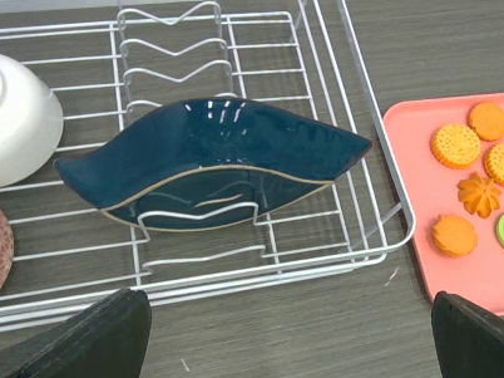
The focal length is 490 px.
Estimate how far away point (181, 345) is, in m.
0.38
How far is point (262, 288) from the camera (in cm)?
40.7
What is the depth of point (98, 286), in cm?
38.7
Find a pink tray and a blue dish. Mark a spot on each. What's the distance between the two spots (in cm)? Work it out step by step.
Pink tray: pixel (498, 280), depth ≈ 43.7 cm
Blue dish: pixel (197, 157), depth ≈ 29.4 cm
Gap in the image plane ≈ 25.2 cm
Depth gap = 43.7 - 29.4 = 14.3 cm
Straight-line distance = √(gap in the image plane² + depth gap²) = √(25.2² + 14.3²) = 29.0 cm
